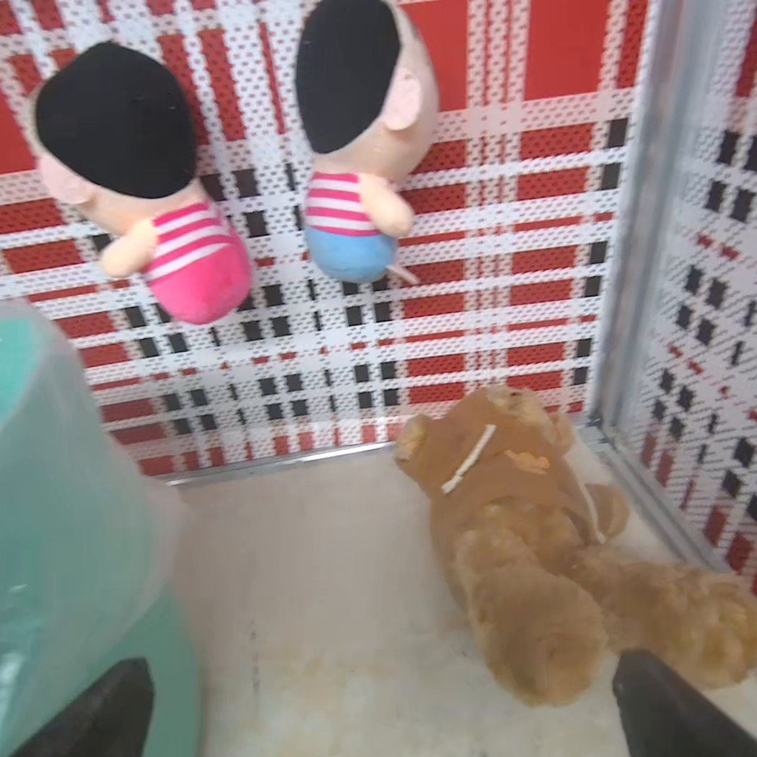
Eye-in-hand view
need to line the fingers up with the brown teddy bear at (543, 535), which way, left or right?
Right.
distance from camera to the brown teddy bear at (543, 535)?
Approximately 13.2 inches.
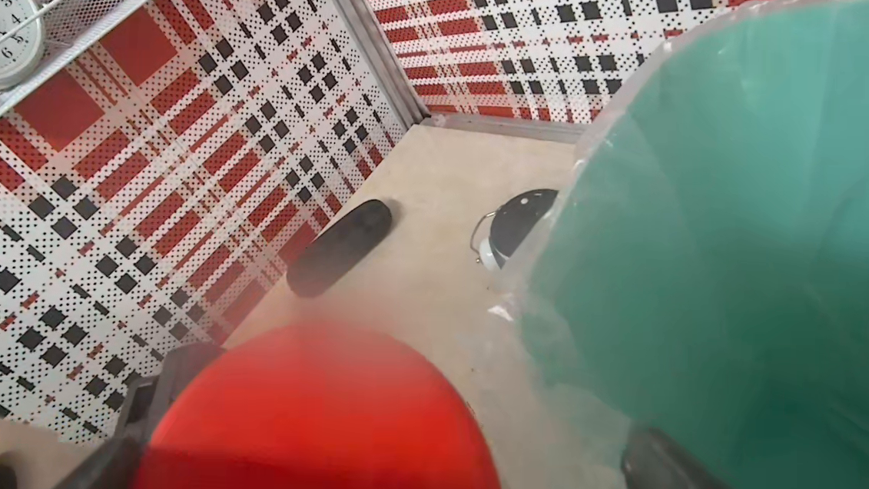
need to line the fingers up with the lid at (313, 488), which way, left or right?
Left.
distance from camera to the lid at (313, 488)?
Approximately 3.2 inches.
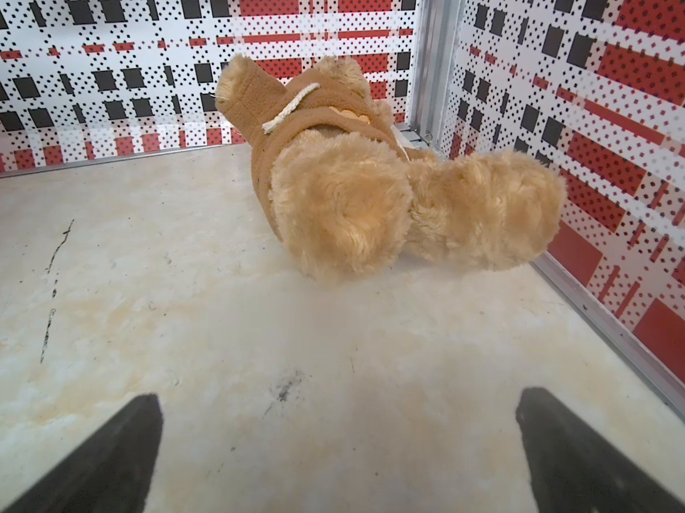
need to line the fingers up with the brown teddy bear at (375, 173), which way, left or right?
Right.
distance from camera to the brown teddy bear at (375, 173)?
Approximately 6.5 inches.
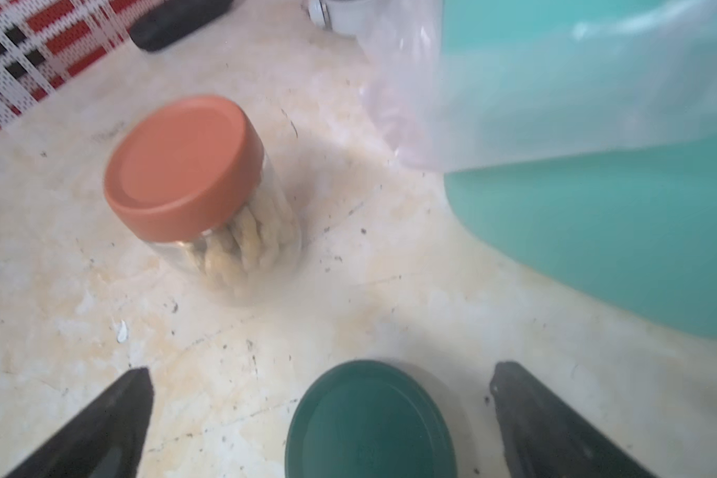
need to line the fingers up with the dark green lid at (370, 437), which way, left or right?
Right.
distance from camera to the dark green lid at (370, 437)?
Approximately 6.8 inches.
